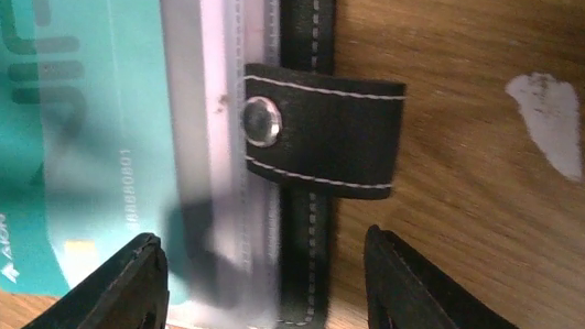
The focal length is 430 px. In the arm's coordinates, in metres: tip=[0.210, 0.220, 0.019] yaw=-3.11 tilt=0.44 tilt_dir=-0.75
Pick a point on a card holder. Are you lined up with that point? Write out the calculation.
Card holder: pixel (314, 162)
Where the gripper would land: (266, 255)
Offset right in the picture ~ 0.013 m
Offset up in the picture ~ 0.026 m
Picture right, in the arm's axes = (cos(yaw), sin(yaw)) = (cos(-3.11), sin(-3.11)) = (-1.000, -0.032)
Picture up, in the arm's axes = (-sin(yaw), cos(yaw)) = (0.032, -1.000)
Move = offset right * picture right + offset up * picture up = 0.013 * (-1.000, -0.032) + 0.026 * (0.032, -1.000) = (-0.012, -0.026) m
Goal = tip + move = (0.210, 0.220) + (-0.012, -0.026) = (0.198, 0.194) m
Length of the move = sqrt((-0.012)**2 + (-0.026)**2) = 0.029 m
Lined up (within 0.02 m)? 0.029 >= 0.02, so no
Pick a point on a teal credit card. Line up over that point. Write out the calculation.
Teal credit card: pixel (60, 41)
Where the gripper would land: (266, 255)
Offset right in the picture ~ -0.046 m
Offset up in the picture ~ 0.048 m
Picture right, in the arm's axes = (cos(yaw), sin(yaw)) = (cos(-3.11), sin(-3.11)) = (-1.000, -0.032)
Picture up, in the arm's axes = (-sin(yaw), cos(yaw)) = (0.032, -1.000)
Move = offset right * picture right + offset up * picture up = -0.046 * (-1.000, -0.032) + 0.048 * (0.032, -1.000) = (0.048, -0.047) m
Goal = tip + move = (0.210, 0.220) + (0.048, -0.047) = (0.258, 0.173) m
Length of the move = sqrt(0.048**2 + (-0.047)**2) = 0.067 m
Lined up already (within 0.02 m)? 0.067 >= 0.02, so no
